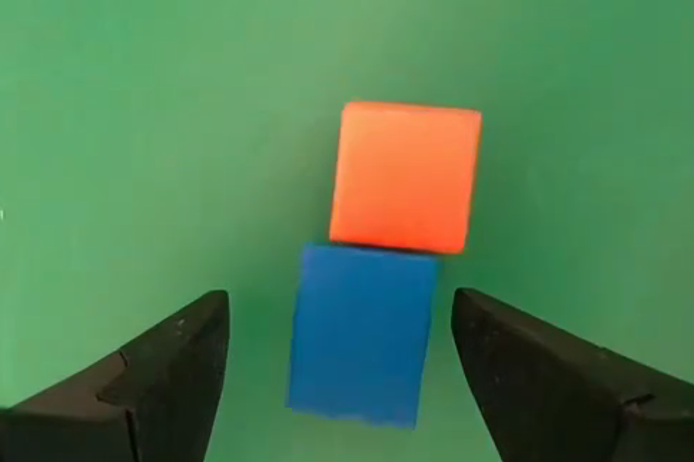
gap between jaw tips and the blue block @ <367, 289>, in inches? 0.4 in.
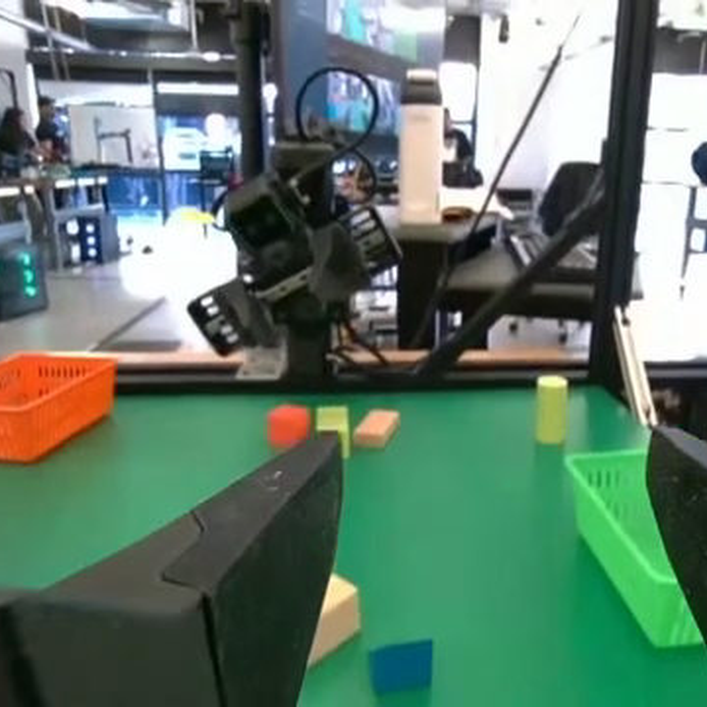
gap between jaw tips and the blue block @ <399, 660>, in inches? 10.0 in.
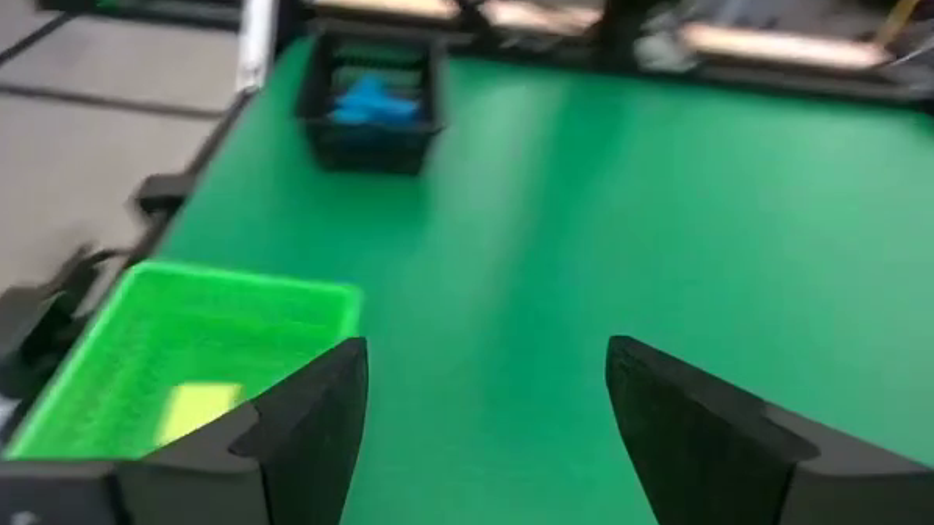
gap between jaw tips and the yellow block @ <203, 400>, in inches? 7.4 in.
